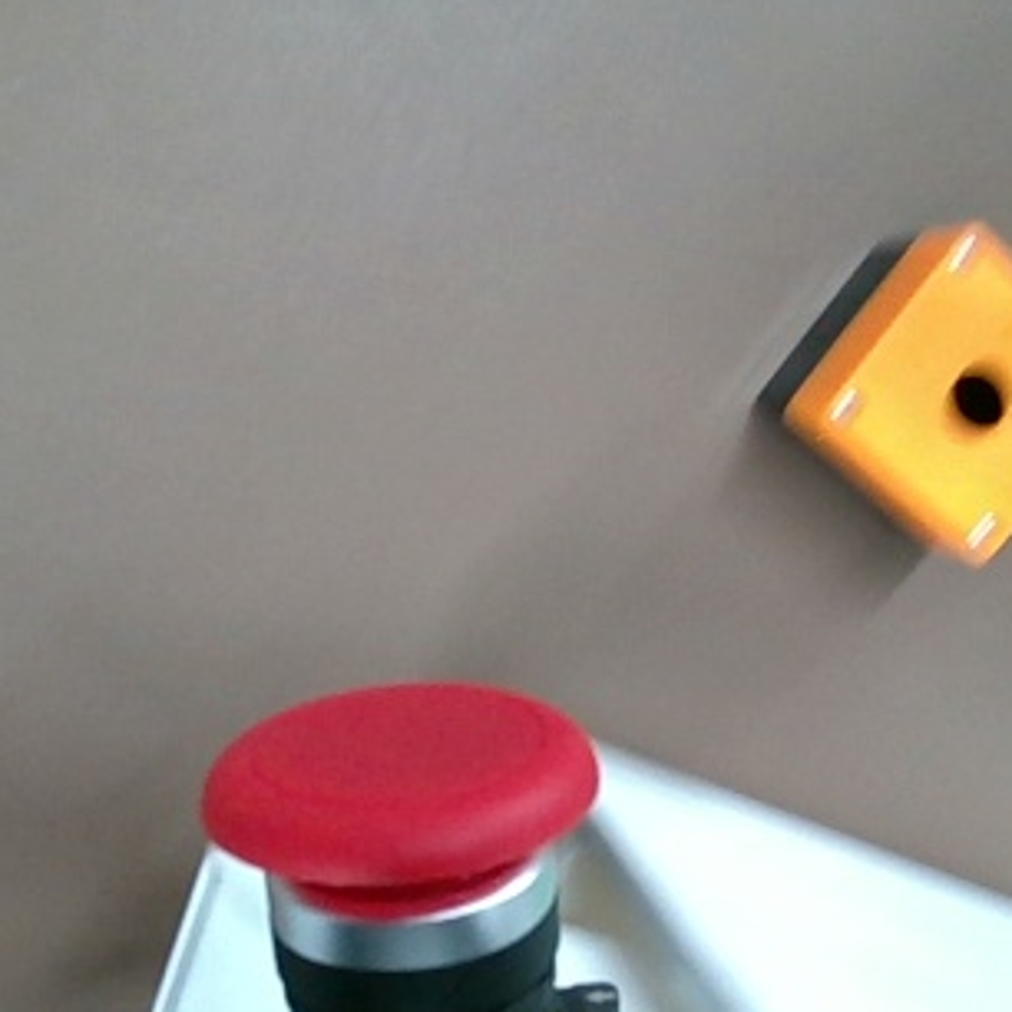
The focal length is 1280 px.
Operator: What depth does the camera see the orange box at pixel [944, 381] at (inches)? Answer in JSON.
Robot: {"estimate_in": 15.7}
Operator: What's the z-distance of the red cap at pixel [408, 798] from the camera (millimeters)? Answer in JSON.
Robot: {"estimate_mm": 121}
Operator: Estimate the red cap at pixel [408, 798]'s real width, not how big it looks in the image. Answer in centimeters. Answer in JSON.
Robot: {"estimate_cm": 3.8}
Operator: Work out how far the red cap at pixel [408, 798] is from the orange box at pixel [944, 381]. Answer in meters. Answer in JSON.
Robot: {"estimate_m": 0.328}
